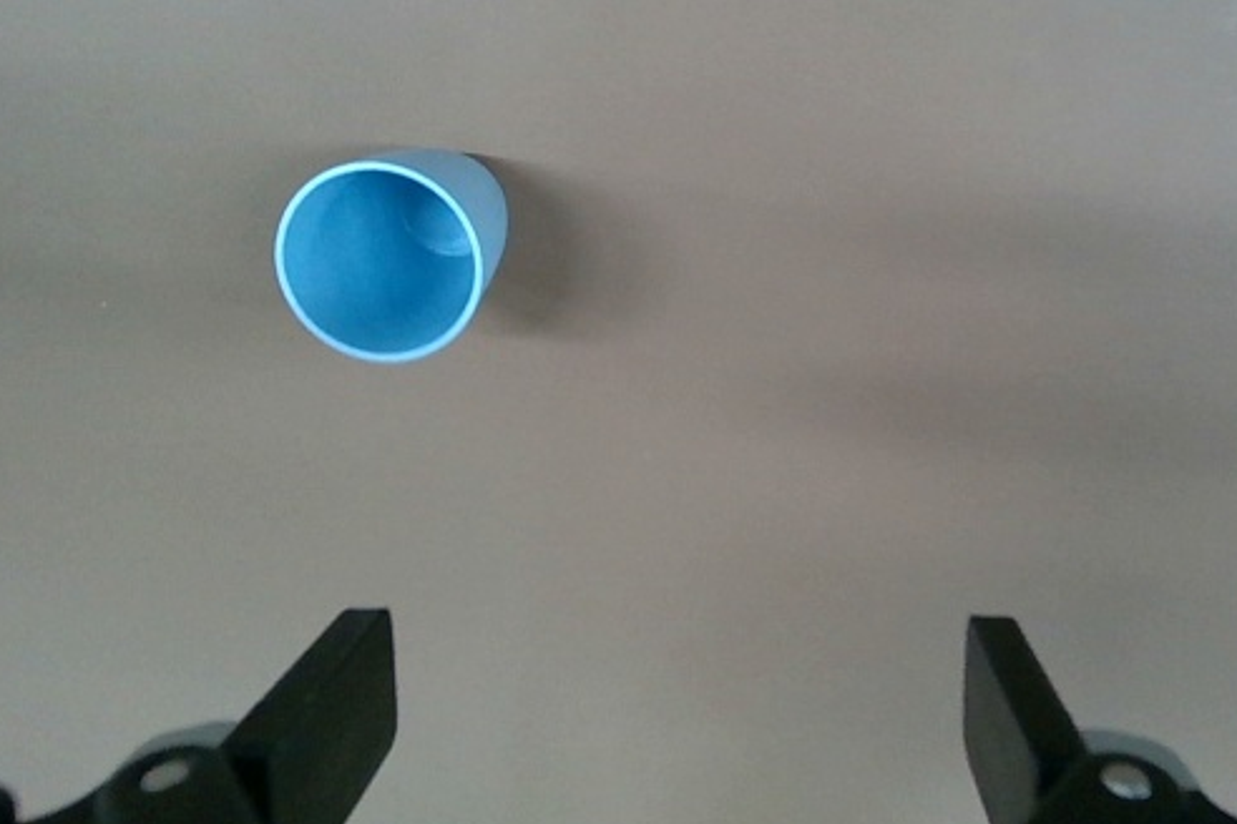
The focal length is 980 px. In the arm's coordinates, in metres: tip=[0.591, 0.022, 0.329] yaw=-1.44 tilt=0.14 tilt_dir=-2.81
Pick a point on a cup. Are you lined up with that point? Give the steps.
Cup: at (390, 239)
Going straight down, the gripper lands at: (703, 239)
Gap right in the image ≈ -0.145 m
Gap up in the image ≈ 0.007 m
Image right, in the arm's axes = (cos(yaw), sin(yaw)) = (cos(-1.44), sin(-1.44)) = (0.130, -0.991)
Image up, in the arm's axes = (-sin(yaw), cos(yaw)) = (0.991, 0.130)
Move = gap right × image right + gap up × image up = -0.145 × (0.130, -0.991) + 0.007 × (0.991, 0.130) = (-0.012, 0.145) m
Target = tip + move = (0.591, 0.022) + (-0.012, 0.145) = (0.579, 0.167) m
Distance to move = √((-0.012)² + 0.145²) = 0.145 m
Lined up (within 0.02 m)? 0.145 ≥ 0.02, so no
